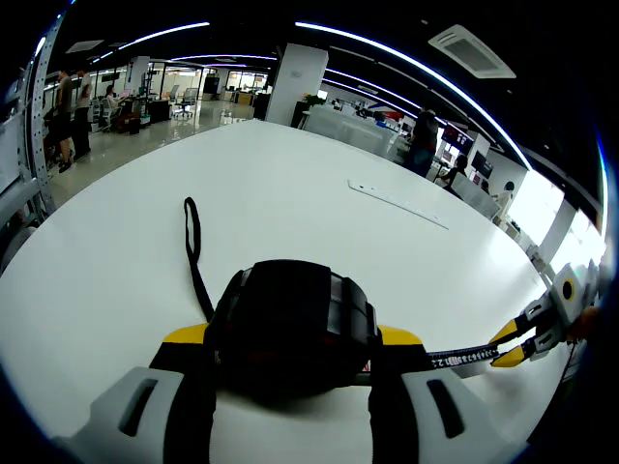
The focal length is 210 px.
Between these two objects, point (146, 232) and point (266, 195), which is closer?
point (146, 232)

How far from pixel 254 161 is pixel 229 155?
63 mm

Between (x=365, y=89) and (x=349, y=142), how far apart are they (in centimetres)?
571.4

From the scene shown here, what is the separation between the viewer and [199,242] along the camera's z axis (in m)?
0.182

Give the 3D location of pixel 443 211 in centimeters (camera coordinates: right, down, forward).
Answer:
(45.9, -8.3, 54.8)

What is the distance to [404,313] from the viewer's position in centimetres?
18.7

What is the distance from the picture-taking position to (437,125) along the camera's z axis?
2088 millimetres

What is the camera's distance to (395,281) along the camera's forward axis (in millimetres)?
223

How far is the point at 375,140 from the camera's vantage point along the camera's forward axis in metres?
0.934

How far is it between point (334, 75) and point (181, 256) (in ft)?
21.964

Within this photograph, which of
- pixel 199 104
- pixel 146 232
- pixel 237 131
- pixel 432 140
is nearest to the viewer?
pixel 146 232

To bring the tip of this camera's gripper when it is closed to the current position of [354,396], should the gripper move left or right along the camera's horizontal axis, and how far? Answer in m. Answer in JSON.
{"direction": "right", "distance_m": 0.034}

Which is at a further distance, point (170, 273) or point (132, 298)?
point (170, 273)

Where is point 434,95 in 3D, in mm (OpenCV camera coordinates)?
(3702, -3961, 3774)

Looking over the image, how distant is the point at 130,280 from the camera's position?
12.8 centimetres

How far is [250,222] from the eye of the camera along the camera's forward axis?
23.7 centimetres

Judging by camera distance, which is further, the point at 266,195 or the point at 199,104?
the point at 199,104

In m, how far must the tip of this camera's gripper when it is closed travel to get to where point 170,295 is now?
0.112

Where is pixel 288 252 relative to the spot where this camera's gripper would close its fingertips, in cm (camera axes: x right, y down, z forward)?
(-1.8, -4.2, 9.9)

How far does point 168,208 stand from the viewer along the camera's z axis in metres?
0.214

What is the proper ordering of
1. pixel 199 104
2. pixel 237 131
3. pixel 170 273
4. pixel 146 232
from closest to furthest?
pixel 170 273
pixel 146 232
pixel 237 131
pixel 199 104

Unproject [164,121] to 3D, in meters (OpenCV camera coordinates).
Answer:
(-3.132, -2.635, 3.330)

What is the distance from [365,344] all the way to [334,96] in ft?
21.659

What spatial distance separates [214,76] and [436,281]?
714.1 cm

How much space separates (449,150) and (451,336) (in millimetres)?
4089

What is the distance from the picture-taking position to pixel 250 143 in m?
0.503

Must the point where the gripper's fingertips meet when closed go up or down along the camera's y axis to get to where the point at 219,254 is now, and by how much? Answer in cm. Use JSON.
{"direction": "up", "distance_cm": 4.1}
